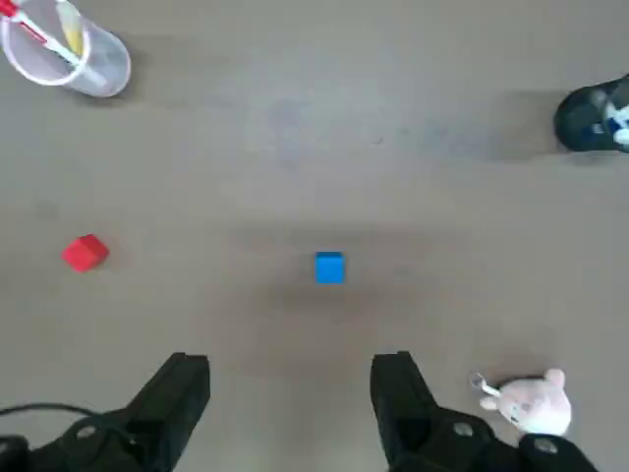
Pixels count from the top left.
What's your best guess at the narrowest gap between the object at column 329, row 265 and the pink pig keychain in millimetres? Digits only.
248
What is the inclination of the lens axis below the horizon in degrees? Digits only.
79
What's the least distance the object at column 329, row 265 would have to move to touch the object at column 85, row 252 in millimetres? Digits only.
286
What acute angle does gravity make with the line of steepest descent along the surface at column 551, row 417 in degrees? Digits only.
82
